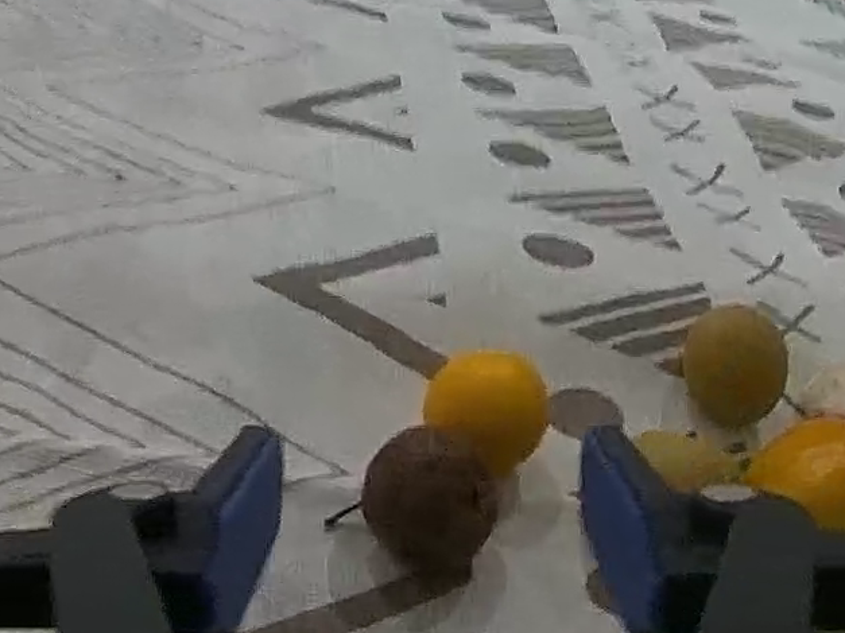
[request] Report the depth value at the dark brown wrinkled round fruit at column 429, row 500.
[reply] 17.0 centimeters
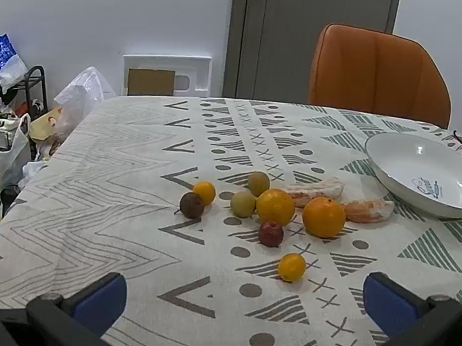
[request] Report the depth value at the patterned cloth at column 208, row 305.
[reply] 26.8 centimeters
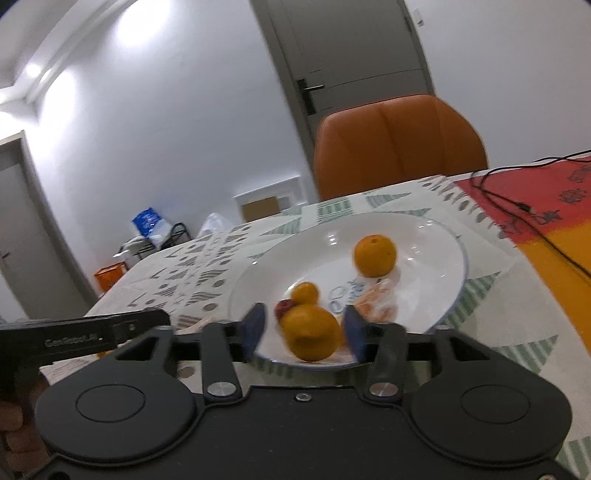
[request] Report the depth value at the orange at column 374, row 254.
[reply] 24.7 centimeters
